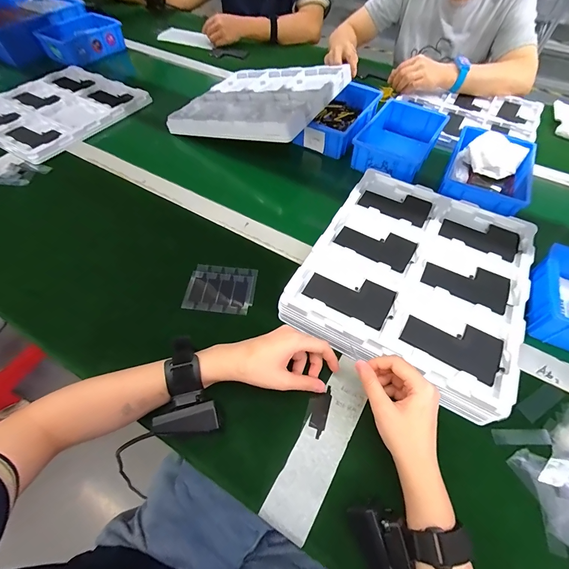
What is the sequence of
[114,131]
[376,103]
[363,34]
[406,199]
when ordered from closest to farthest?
[406,199] → [376,103] → [114,131] → [363,34]

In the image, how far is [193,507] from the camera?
400 millimetres

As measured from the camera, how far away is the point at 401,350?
34.6 centimetres

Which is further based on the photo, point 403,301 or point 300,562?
point 300,562

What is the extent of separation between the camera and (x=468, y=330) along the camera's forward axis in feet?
1.206

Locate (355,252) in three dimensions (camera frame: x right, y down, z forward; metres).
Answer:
(0.101, -0.045, 0.428)

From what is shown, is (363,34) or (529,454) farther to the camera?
(363,34)

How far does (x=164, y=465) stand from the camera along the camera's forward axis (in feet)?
1.553

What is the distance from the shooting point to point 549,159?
635 mm

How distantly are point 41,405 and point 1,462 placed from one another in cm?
6.4

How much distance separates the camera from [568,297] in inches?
17.18

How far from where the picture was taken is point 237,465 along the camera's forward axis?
0.324 m

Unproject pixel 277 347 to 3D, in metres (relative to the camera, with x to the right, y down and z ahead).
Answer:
(-0.008, 0.068, 0.329)

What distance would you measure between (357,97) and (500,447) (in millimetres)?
704

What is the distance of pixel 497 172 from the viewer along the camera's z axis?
55.1cm

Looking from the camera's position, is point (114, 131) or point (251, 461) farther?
point (114, 131)

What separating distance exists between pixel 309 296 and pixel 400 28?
3.261 feet

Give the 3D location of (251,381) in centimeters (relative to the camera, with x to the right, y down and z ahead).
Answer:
(-3.6, 10.4, 32.4)

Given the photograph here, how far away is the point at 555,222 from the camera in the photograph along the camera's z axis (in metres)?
0.592

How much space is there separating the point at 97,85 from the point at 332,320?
0.896m

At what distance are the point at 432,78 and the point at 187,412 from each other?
89.9cm

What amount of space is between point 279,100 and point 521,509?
2.392 feet

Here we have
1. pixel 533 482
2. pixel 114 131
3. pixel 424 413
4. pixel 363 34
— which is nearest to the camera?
pixel 424 413
